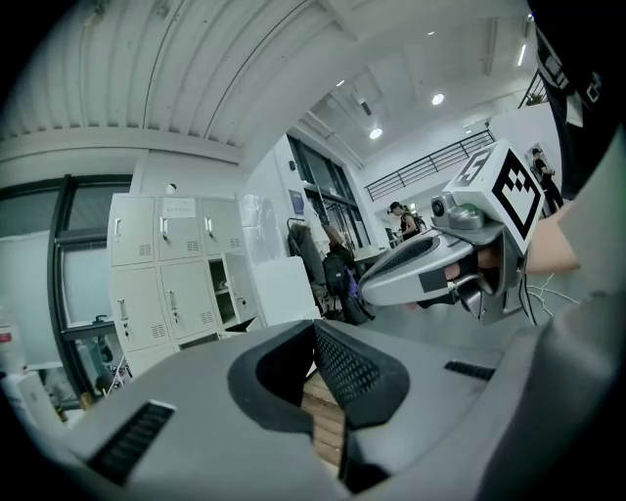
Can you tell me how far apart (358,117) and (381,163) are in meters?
2.599

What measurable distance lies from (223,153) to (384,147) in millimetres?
7423

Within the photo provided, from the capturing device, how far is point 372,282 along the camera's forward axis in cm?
12.8

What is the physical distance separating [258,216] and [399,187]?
22.395 ft

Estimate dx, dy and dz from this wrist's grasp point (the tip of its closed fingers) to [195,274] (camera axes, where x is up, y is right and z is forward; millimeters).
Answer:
(-109, -743, 663)

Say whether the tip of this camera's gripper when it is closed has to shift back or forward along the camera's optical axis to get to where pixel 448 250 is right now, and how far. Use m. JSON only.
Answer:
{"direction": "back", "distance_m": 0.019}

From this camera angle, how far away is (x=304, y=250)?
1.774 metres

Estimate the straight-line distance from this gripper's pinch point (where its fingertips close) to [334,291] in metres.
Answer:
1.704

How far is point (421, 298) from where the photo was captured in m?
0.100

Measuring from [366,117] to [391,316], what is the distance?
643.3 cm

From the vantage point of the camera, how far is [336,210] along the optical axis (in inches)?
175.87

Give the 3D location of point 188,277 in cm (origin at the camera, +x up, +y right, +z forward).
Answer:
(-17.6, -76.0, 73.6)

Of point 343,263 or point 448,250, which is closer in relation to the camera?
point 448,250

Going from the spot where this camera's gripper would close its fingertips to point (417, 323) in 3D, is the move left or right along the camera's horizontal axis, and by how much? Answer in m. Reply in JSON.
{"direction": "right", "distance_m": 1.097}

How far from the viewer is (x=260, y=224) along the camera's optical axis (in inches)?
53.47

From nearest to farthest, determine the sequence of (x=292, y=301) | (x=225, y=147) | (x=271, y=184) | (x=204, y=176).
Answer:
(x=292, y=301)
(x=204, y=176)
(x=225, y=147)
(x=271, y=184)

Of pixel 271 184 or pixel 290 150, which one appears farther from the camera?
pixel 290 150

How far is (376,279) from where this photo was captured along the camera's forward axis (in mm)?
128

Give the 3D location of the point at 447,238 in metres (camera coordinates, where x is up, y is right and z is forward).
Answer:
(0.009, 0.123, 0.108)

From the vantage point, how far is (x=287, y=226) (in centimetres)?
213.6

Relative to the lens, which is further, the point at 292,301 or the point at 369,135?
the point at 369,135

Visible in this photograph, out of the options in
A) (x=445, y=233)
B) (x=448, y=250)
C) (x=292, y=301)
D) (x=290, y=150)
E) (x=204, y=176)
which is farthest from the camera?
(x=290, y=150)

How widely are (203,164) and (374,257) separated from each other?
271.8cm

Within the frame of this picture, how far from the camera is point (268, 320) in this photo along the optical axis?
103.4 centimetres

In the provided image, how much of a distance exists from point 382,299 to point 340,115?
6238 millimetres

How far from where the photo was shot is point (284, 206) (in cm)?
225.5

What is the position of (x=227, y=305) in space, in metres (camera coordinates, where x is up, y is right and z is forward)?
(-0.520, -0.776, 1.182)
